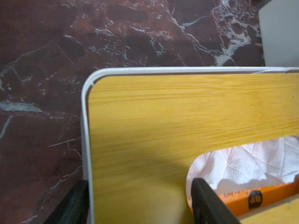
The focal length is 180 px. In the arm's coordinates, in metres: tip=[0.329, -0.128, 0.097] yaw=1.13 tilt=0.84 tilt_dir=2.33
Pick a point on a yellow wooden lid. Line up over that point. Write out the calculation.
Yellow wooden lid: pixel (188, 105)
Where the gripper would land: (140, 185)
Gap right in the image: about 0.025 m
Gap up in the image: about 0.041 m
Image right, in the arm's axes = (cos(yaw), sin(yaw)) = (cos(1.13), sin(1.13)) = (0.427, 0.904)
Image up, in the arm's axes = (-sin(yaw), cos(yaw)) = (-0.904, 0.427)
Move = gap right * image right + gap up * image up = 0.025 * (0.427, 0.904) + 0.041 * (-0.904, 0.427) = (-0.026, 0.040) m
New position = tip + move = (0.329, -0.128) + (-0.026, 0.040) = (0.303, -0.088) m
Distance to move = sqrt((-0.026)^2 + 0.040^2) = 0.048 m
Lined up to begin with (within 0.02 m)? 0.048 >= 0.02, so no
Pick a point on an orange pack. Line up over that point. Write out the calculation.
Orange pack: pixel (269, 195)
Where the gripper would land: (140, 185)
Gap right in the image: about 0.090 m
Gap up in the image: about -0.011 m
Image right, in the arm's axes = (cos(yaw), sin(yaw)) = (cos(1.13), sin(1.13)) = (0.427, 0.904)
Image up, in the arm's axes = (-sin(yaw), cos(yaw)) = (-0.904, 0.427)
Move = gap right * image right + gap up * image up = 0.090 * (0.427, 0.904) + (-0.011) * (-0.904, 0.427) = (0.048, 0.077) m
New position = tip + move = (0.329, -0.128) + (0.048, 0.077) = (0.377, -0.051) m
Distance to move = sqrt(0.048^2 + 0.077^2) = 0.091 m
Lined up to begin with (within 0.02 m)? 0.091 >= 0.02, so no
